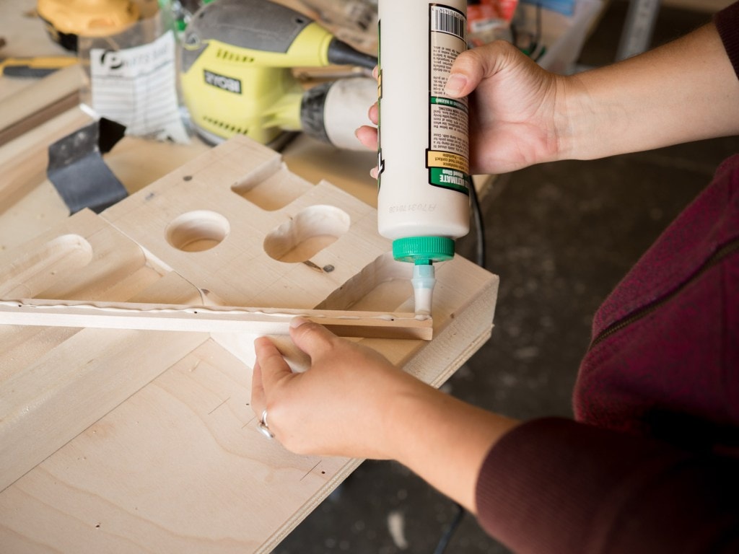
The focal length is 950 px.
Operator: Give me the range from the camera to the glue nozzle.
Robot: The distance from the camera to the glue nozzle is 69.5 centimeters.
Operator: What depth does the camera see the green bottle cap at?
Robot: The green bottle cap is at a depth of 67.3 centimeters.
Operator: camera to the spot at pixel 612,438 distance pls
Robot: Looking through the camera, the spot at pixel 612,438 is about 54.3 centimeters away.
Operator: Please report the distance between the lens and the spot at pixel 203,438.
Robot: The distance between the lens and the spot at pixel 203,438 is 66.1 centimeters.
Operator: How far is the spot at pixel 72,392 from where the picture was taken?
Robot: The camera sees the spot at pixel 72,392 at a depth of 65.6 centimeters.
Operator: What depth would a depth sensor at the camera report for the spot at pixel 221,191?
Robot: Along the camera's viewing axis, the spot at pixel 221,191 is 79.4 centimeters out.
